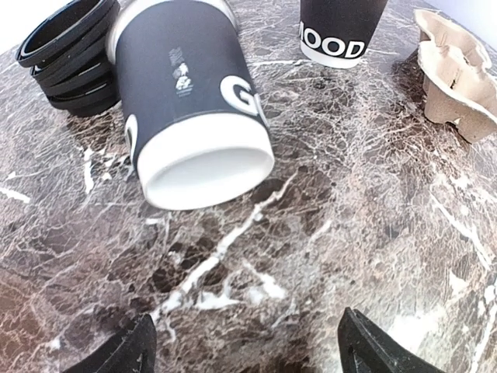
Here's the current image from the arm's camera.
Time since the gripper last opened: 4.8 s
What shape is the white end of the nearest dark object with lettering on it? Round, like a circle
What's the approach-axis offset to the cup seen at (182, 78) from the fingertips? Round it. 2 inches.
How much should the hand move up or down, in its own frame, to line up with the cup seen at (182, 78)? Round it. Move 3 inches up.
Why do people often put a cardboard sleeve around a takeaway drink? It protects their hand from the heat of the drink.
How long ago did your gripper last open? My gripper last opened 4.8 seconds ago.
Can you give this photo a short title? Coffee supplies on a marbled surface
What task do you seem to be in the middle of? I seem to be reaching in to handle or tidy the cups and other items on the marbled surface.
